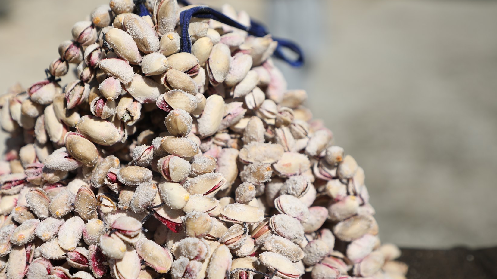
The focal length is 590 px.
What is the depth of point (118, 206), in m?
0.268
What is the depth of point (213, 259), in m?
0.256
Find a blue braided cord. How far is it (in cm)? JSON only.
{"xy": [234, 23], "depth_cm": 29.6}
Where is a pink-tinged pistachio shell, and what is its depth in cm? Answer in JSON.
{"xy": [218, 268], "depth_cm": 25.3}
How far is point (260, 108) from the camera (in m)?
0.294
